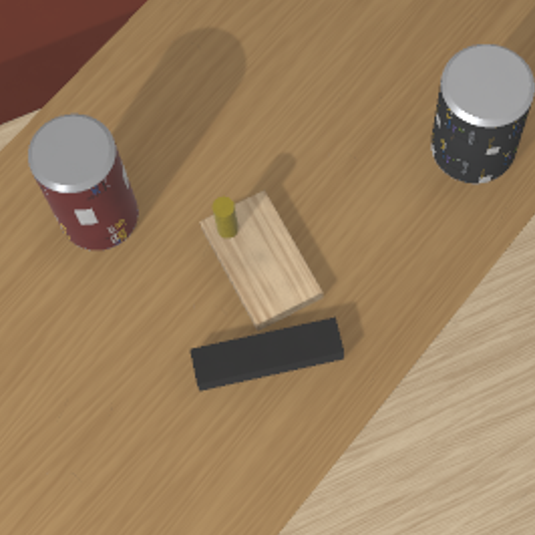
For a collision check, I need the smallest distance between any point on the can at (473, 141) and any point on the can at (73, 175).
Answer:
0.256 metres.
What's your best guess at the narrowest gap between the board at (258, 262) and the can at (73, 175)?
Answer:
0.054 metres.
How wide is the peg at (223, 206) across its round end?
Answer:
0.018 metres.
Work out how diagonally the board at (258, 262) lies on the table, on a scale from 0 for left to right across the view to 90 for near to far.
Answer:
63°.
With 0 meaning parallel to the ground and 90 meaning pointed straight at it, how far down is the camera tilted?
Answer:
68°.
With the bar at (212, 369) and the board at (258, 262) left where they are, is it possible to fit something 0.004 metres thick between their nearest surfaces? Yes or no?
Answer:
Yes.
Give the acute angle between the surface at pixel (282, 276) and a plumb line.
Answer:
90°.
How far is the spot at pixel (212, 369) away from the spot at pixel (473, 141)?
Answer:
0.276 metres.
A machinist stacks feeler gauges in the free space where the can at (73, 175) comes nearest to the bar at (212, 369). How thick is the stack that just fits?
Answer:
0.116 metres.
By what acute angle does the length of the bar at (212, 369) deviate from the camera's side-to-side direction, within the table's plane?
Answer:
12°.
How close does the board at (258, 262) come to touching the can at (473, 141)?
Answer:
0.144 metres.
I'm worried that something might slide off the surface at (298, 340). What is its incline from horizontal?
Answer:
0°.
